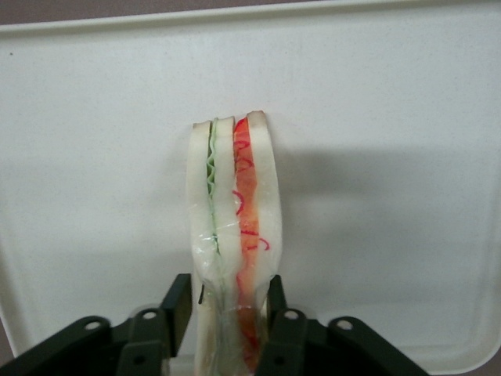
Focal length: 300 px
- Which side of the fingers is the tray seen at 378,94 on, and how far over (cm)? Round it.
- It's 9 centimeters to the right.
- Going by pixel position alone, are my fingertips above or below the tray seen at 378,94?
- The fingertips appear below the tray seen at 378,94 in the image.
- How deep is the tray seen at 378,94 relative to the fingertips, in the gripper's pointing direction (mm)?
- The tray seen at 378,94: 46 millimeters.
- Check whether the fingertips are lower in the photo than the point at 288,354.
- No.
